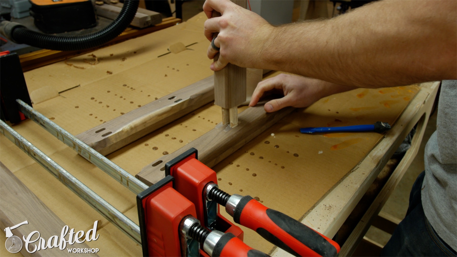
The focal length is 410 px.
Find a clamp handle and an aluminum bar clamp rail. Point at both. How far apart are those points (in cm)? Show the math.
Clamp handle: pixel (283, 229), depth ≈ 48.3 cm
Aluminum bar clamp rail: pixel (83, 149), depth ≈ 70.1 cm
Gap in the image plane ≈ 32.4 cm
Depth gap = 70.1 − 48.3 = 21.8 cm
Total distance = √(gap in the image plane² + depth gap²) = √(32.4² + 21.8²) = 39.1 cm
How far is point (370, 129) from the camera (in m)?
0.824
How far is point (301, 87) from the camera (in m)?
0.865
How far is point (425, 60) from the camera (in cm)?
53.2
